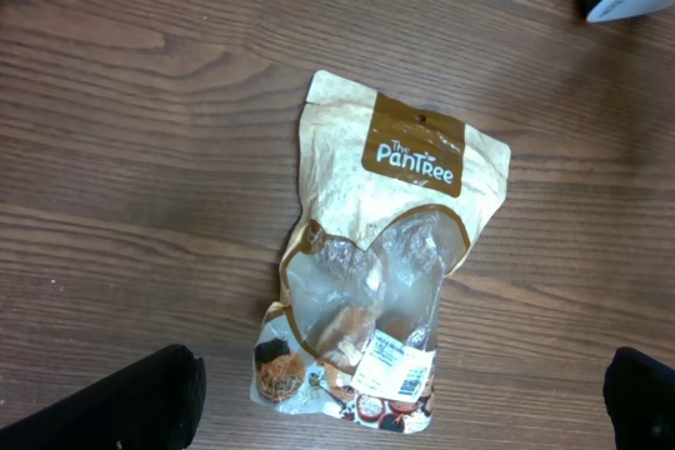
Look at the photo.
What lateral offset do the fingertips have to make up to be aligned with the tan pouch at pixel (403, 174)?

right: 0.8 cm

The white barcode sticker at pixel (394, 368) sideways from the fingers: how far?

right: 0.3 cm

Would moving the gripper 20 cm in its pointing direction leave it still before the white barcode sticker at pixel (394, 368)?

nope

What's the camera depth reading for the tan pouch at pixel (403, 174)?

roughly 26.1 cm

